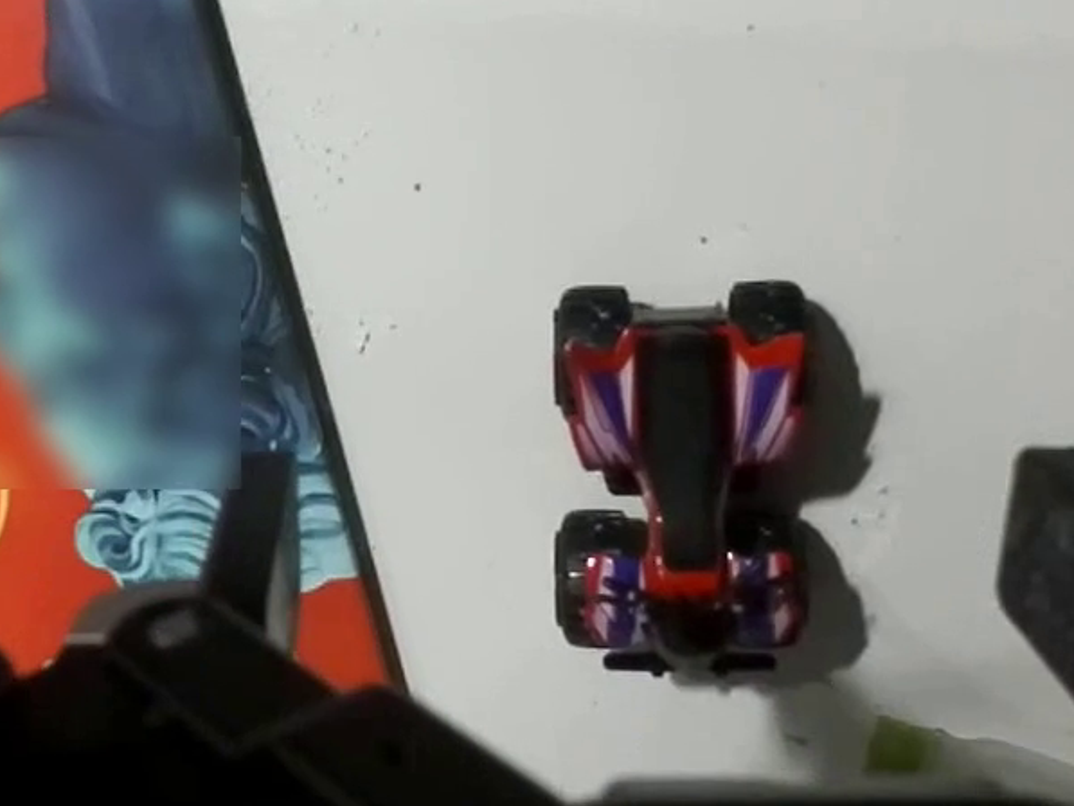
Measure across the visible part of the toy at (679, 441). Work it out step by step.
True size ≈ 7.7 cm
Opposite edges: (679, 310), (679, 668)
Size in pixels = 668 - 310 = 358 px
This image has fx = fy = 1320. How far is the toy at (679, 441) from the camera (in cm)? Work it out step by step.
Depth = focal length * true size / size in pixels = 1320 * 7.7 / 358 = 28.4 cm
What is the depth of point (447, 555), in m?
0.326
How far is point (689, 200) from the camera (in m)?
0.299
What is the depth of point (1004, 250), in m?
0.290
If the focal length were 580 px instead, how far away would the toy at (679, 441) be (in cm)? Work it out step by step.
Depth = focal length * true size / size in pixels = 580 * 7.7 / 358 = 12.5 cm
